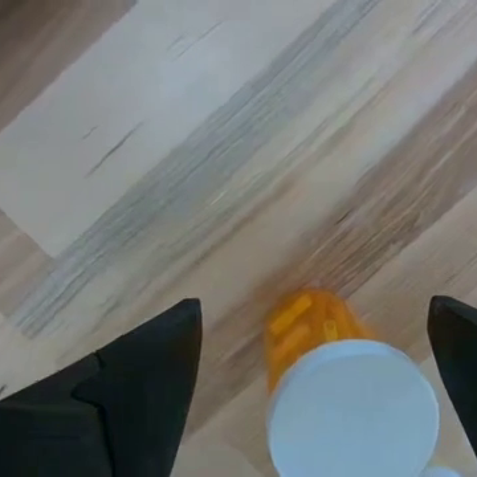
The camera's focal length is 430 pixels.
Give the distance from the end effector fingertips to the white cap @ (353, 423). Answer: Approximately 1.1 inches.
